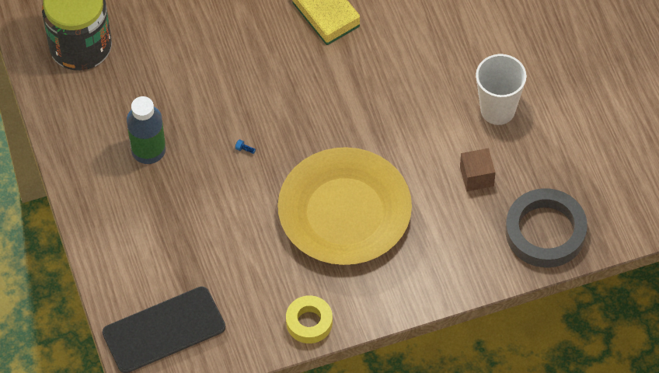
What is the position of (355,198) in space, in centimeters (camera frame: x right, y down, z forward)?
(3.6, 1.7, 354.6)

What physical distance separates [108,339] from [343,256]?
337mm

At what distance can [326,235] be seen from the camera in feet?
11.543

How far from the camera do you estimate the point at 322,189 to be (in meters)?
3.554

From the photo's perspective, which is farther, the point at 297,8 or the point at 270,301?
the point at 297,8

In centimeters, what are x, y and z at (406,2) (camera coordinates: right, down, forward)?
(11.0, -26.5, 370.7)

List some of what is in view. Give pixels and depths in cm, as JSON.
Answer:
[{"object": "plate", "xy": [344, 206], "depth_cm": 354.0}]

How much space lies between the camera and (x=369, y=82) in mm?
3642

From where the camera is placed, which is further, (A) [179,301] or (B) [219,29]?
(B) [219,29]

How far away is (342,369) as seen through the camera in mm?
4180

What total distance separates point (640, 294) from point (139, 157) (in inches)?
41.30

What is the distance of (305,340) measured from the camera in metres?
3.437

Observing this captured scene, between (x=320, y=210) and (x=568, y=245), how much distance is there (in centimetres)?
34.3

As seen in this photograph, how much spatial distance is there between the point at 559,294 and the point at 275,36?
0.822 meters

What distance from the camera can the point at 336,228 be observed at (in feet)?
11.562

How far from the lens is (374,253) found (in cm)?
348.8

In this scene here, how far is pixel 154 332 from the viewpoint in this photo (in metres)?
3.444
